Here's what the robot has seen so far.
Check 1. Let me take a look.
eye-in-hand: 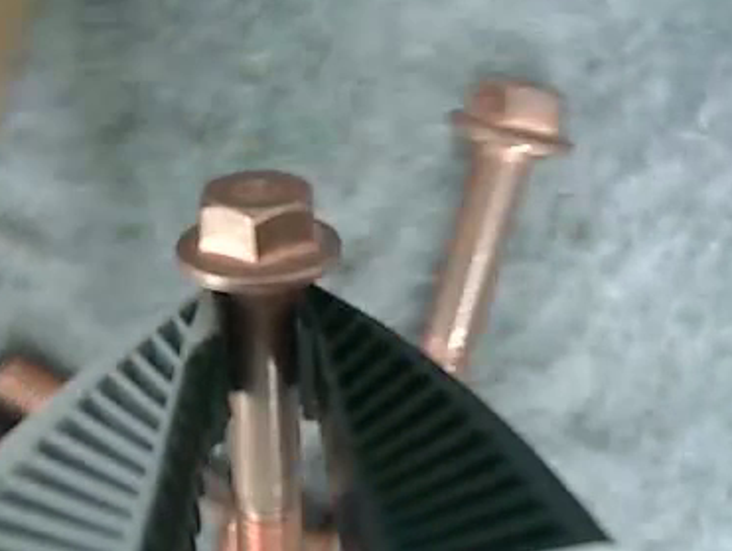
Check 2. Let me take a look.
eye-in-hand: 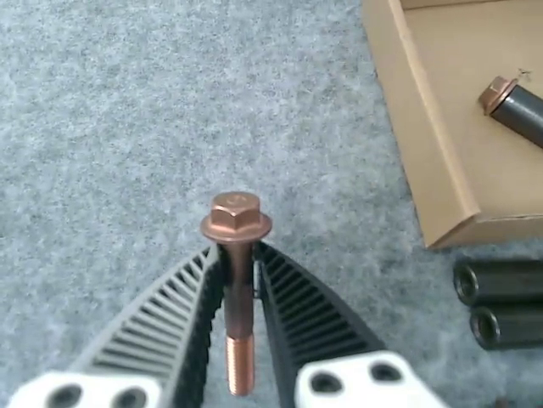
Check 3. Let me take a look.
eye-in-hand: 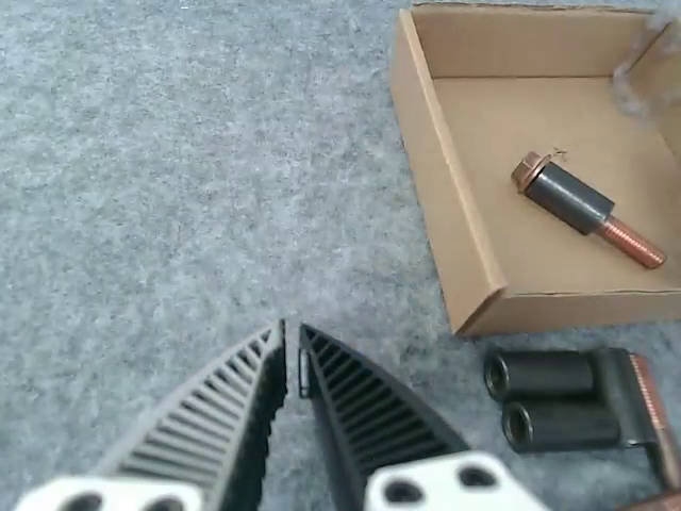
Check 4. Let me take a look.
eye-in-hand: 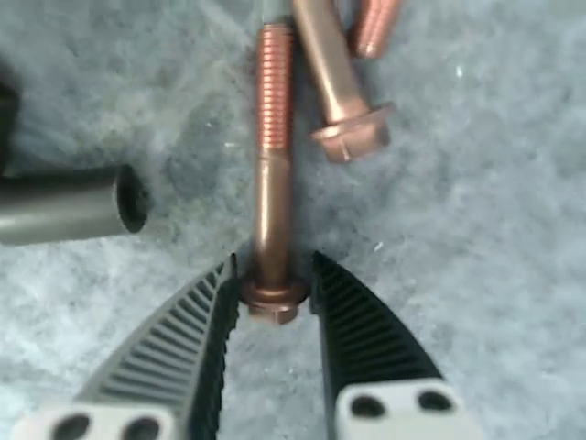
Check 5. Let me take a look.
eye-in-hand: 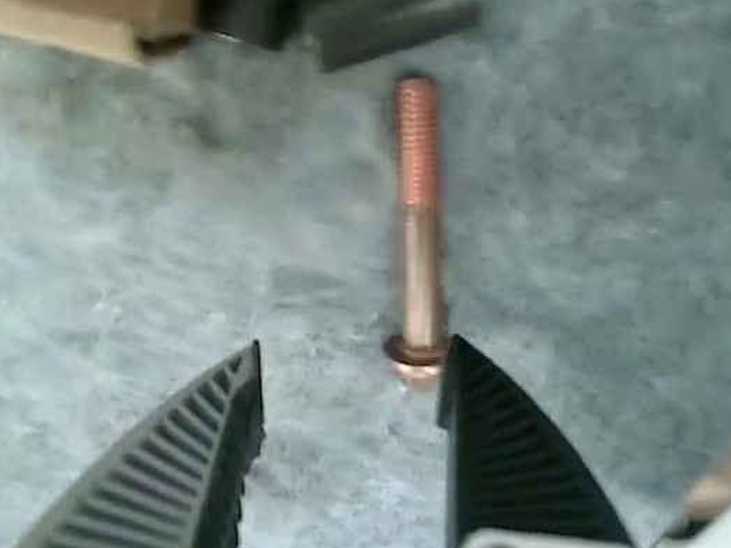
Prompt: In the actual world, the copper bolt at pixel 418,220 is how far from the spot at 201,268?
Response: 6.5 cm

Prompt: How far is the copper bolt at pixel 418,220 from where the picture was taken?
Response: 17.4 cm

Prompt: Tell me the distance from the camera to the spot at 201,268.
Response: 18.5 cm

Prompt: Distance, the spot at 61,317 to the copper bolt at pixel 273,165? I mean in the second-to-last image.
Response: 8.3 cm

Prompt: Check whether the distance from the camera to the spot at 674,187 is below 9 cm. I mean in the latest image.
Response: no

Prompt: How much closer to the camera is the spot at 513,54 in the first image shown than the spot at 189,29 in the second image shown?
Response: 7.3 cm

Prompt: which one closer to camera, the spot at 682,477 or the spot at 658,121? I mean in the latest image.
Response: the spot at 658,121

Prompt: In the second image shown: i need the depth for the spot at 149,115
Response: 19.9 cm

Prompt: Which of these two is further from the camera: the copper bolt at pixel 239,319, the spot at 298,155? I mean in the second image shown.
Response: the spot at 298,155

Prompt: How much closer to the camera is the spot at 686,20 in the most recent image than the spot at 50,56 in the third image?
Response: 9.8 cm

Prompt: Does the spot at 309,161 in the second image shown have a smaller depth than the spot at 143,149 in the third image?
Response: yes

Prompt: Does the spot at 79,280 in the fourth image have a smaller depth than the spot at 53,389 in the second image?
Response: no

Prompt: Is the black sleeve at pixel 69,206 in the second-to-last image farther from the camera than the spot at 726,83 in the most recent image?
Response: no

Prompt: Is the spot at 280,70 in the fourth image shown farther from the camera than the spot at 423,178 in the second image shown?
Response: no

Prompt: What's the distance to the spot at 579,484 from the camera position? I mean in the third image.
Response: 17.9 cm

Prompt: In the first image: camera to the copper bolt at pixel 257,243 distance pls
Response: 11.3 cm

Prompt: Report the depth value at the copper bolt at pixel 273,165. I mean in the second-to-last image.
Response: 10.2 cm

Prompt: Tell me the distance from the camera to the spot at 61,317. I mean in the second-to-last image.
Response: 12.8 cm

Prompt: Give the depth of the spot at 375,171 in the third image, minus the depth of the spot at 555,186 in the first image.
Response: 8.6 cm

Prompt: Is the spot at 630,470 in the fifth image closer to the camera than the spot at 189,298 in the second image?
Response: no

